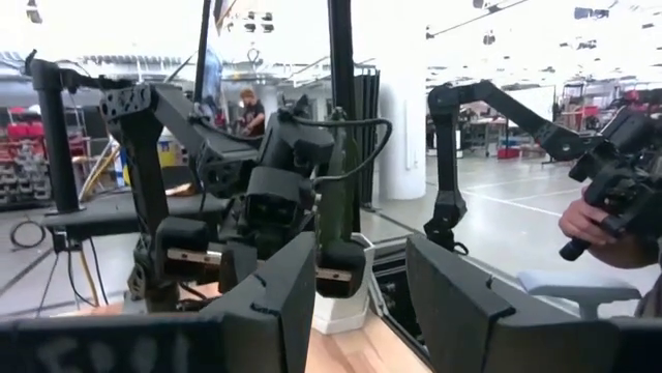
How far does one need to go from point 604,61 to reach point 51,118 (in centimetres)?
606.8

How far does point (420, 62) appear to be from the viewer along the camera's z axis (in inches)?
159.53

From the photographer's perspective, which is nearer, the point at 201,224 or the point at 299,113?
the point at 201,224

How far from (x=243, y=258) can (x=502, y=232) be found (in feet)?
11.109

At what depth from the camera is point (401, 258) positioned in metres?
0.796

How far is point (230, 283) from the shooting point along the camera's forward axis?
0.291 metres

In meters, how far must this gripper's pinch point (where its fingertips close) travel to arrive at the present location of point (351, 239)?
0.509

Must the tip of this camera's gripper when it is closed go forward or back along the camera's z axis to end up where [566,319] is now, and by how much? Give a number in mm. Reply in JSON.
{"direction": "back", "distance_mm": 54}

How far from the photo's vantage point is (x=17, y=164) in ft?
13.853

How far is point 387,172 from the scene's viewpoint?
4.298 meters

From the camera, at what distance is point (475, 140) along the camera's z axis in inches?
207.63

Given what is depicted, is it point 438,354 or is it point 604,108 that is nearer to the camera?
point 438,354

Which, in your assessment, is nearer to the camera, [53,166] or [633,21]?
[53,166]

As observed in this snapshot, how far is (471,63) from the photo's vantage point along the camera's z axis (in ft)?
15.765

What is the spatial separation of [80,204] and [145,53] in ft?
13.079

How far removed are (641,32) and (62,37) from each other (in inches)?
291.06

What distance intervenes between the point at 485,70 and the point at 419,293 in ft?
17.902

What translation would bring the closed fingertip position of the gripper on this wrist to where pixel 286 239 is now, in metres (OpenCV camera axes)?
(-0.055, 0.028, 0.205)

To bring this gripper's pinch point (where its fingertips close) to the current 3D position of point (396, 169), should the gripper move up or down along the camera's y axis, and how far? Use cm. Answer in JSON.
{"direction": "up", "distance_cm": 27.3}

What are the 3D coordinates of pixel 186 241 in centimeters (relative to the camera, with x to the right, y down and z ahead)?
(-12.9, 4.6, 29.3)

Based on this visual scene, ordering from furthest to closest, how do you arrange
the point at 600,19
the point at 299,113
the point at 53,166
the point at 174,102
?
the point at 600,19
the point at 53,166
the point at 174,102
the point at 299,113

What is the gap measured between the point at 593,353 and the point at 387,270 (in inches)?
28.36

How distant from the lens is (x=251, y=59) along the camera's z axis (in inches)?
179.62

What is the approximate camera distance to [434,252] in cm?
9.0

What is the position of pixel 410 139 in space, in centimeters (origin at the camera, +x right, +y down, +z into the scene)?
(94.9, -62.5, 417.9)

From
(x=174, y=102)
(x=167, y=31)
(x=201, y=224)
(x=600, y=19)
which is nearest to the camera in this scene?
(x=201, y=224)

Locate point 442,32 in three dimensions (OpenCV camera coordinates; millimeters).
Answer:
(1543, -2234, 4750)
